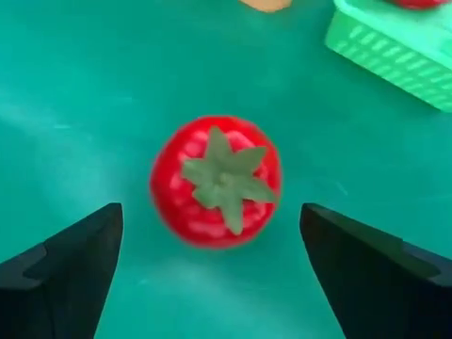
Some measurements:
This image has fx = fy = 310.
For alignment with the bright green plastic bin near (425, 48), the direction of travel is right.
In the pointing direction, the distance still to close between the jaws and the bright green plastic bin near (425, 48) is 5.7cm.
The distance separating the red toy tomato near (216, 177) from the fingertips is 3.2cm.
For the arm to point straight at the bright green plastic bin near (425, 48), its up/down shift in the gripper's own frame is 5.8cm up.
